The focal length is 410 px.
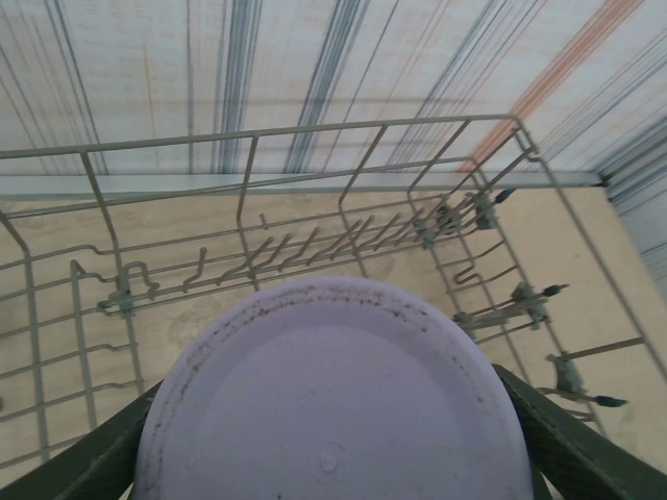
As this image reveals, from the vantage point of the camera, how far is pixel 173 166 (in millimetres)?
452

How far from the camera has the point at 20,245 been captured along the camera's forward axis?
0.355m

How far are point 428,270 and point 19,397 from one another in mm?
408

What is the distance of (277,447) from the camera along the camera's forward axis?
0.071 m

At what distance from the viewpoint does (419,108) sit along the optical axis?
0.459m

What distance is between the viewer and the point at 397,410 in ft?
0.242

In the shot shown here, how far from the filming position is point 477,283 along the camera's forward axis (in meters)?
0.488

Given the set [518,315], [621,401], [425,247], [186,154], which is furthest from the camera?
[425,247]

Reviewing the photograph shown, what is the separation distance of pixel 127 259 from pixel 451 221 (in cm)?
35.0

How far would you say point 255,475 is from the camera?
6.9 centimetres

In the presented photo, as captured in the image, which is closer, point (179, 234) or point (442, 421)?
point (442, 421)

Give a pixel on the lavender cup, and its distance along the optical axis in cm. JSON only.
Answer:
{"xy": [331, 396], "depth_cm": 7.4}

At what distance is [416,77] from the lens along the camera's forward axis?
41.4cm

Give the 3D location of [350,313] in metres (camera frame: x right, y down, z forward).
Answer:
(0.004, 0.012, 0.073)

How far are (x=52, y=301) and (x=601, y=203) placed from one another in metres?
0.740

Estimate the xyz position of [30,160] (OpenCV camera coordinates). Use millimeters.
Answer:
(-296, -86, 399)

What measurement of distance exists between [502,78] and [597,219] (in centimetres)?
31.6

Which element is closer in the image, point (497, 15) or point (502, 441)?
point (502, 441)
